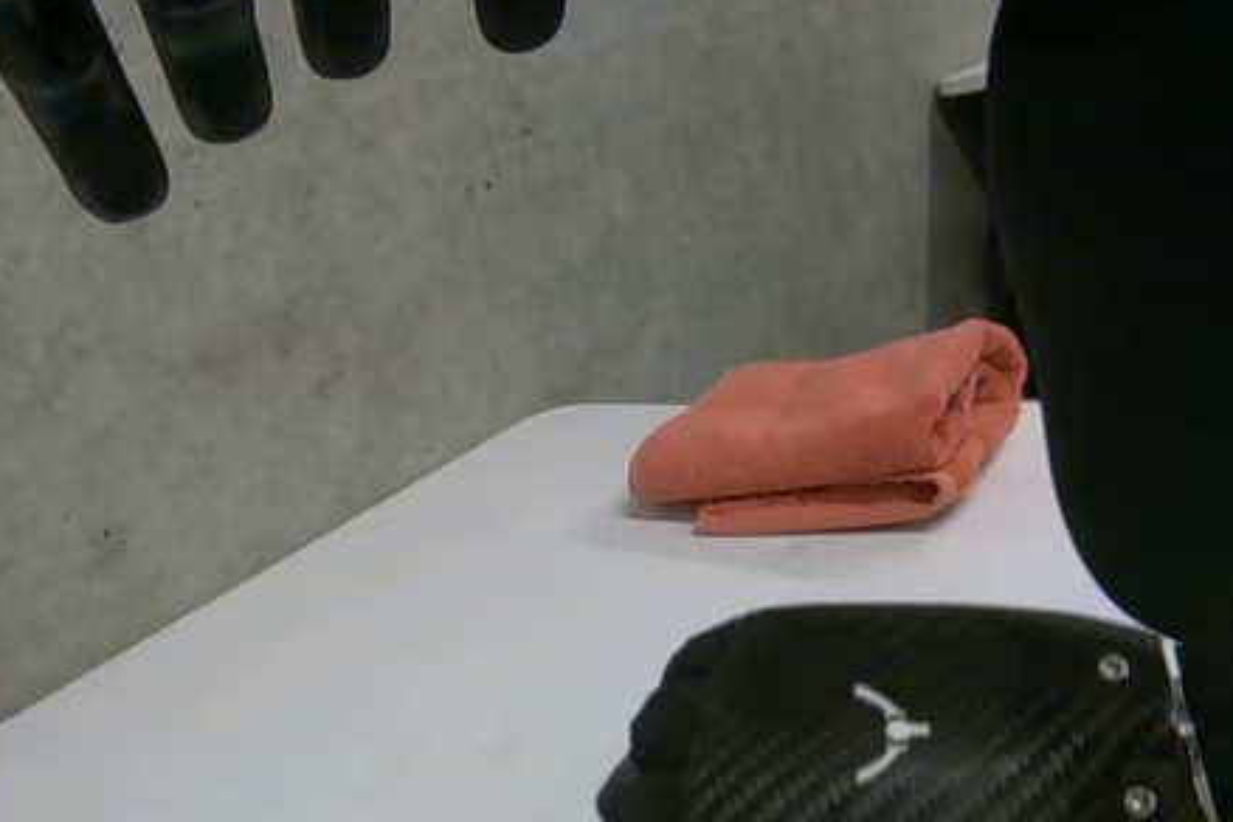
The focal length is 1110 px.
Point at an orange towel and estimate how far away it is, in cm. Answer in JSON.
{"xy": [837, 429], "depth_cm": 61.8}
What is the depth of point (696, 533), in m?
0.675
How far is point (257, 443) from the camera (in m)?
0.811
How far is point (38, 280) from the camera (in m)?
0.685
